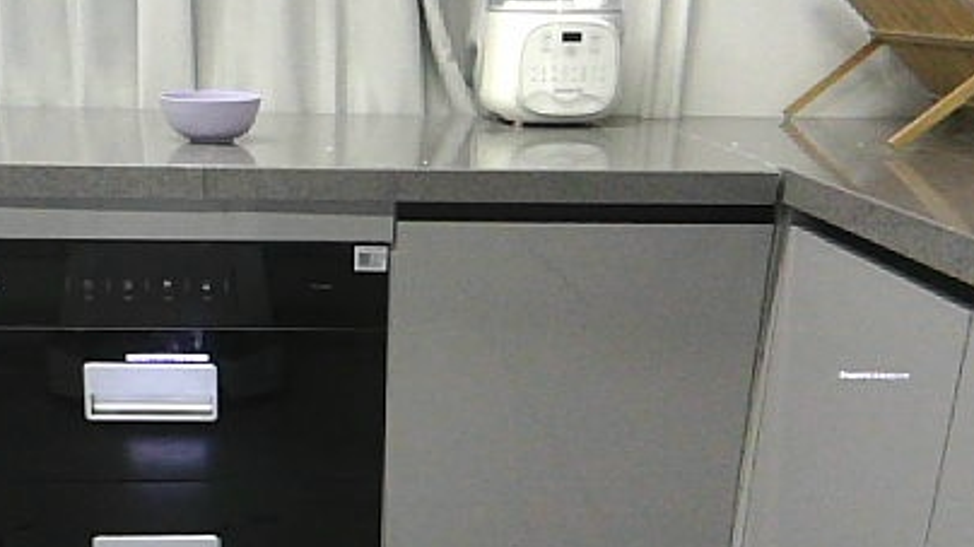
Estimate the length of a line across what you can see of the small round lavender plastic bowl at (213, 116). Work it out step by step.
Physical span ≈ 11.4 cm
Edge pixels: (165, 116), (254, 116)
Apparent span = 254 - 165 = 89 px
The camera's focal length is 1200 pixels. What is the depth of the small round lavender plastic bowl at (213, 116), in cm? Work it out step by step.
Depth = focal length × physical span / apparent span = 1200 × 11.4 / 89 = 153.7 cm
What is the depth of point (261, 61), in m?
1.943
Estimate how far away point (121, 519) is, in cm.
154.0
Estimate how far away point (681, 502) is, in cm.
156.3
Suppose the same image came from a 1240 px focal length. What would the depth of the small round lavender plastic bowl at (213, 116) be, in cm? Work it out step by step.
Depth = focal length × physical span / apparent span = 1240 × 11.4 / 89 = 158.8 cm
